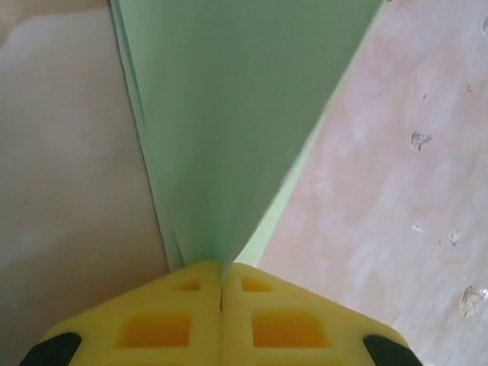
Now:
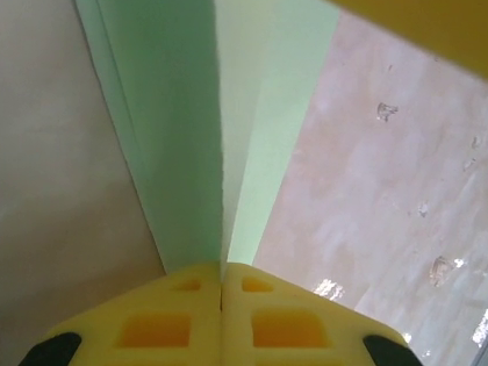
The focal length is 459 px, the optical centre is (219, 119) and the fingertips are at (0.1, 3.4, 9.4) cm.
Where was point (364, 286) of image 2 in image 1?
[394, 314]
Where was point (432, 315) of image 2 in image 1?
[461, 346]
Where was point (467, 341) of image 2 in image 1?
out of view
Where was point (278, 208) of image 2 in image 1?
[311, 233]
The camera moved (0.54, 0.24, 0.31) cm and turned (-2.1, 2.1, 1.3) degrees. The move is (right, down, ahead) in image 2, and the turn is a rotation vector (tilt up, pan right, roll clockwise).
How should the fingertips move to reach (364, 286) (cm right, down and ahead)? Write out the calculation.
In image 1: (394, 314)
Lens distortion: small
Corrected for the turn = (394, 314) rotated by (2.1, -2.1, -1.3) degrees = (377, 288)
Parallax in x = 377 - 364 = 13 px
Pixels from centre = 377 - 219 = 158 px
Depth = (focal length × move right - pixels from centre × move ahead) / parallax = (459 × 0.54 - 158 × 0.31) / 13 = (247.86 - 48.98) / 13 = 198.88 / 13 = 15.3 cm
Right of the camera = (x - centre x) × depth / focal length = (364 - 219) × 15.3 / 459 = 4.8 cm
Down from the camera = (y - centre y) × depth / focal length = (286 - 119) × 15.3 / 459 = 5.6 cm
Offset = (right, down, depth) - fingertips = (4.8, 5.6, 15.3) - (0.1, 3.4, 9.4) = (4.7, 2.2, 5.9) cm
Would the fingertips close on that exact spot? no
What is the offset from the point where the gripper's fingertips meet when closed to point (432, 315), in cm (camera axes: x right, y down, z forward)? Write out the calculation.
In image 1: (461, 346)
Lens distortion: small
Corrected for the turn = (461, 346) rotated by (2.1, -2.1, -1.3) degrees = (441, 316)
Parallax in x = 441 - 432 = 9 px, too small to triangulate
Estimated depth ≈ 20.2 cm
Right of the camera ≈ 9.5 cm
Down from the camera ≈ 8.8 cm
Offset = (right, down, depth) - fingertips = (9.5, 8.8, 20.2) - (0.1, 3.4, 9.4) = (9.4, 5.4, 10.8) cm
Would the fingertips close on that exact spot? no
